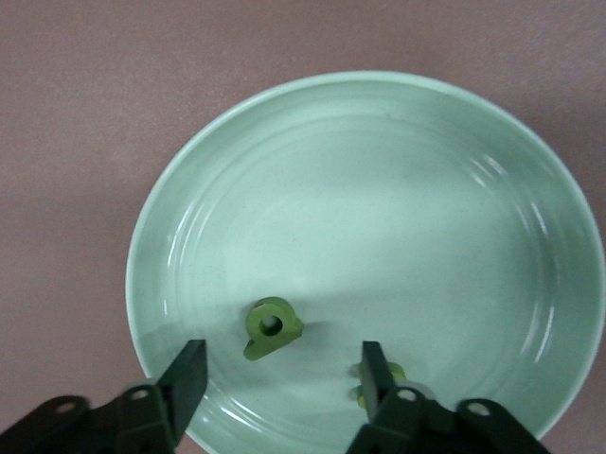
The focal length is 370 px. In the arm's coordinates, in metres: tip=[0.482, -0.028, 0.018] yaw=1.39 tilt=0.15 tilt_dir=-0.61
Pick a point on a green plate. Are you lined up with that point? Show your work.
Green plate: pixel (382, 200)
Going straight down, the gripper lands at: (288, 343)
Error right in the picture ≈ 0.045 m
Error up in the picture ≈ 0.073 m
Picture right, in the arm's axes = (cos(yaw), sin(yaw)) = (cos(1.39), sin(1.39)) = (0.180, 0.984)
Picture up, in the arm's axes = (-sin(yaw), cos(yaw)) = (-0.984, 0.180)
Move = error right * picture right + error up * picture up = 0.045 * (0.180, 0.984) + 0.073 * (-0.984, 0.180) = (-0.064, 0.057) m
Target = tip + move = (0.482, -0.028) + (-0.064, 0.057) = (0.418, 0.029) m
Distance to move = sqrt((-0.064)^2 + 0.057^2) = 0.086 m
Lined up (within 0.02 m)? 0.086 >= 0.02, so no
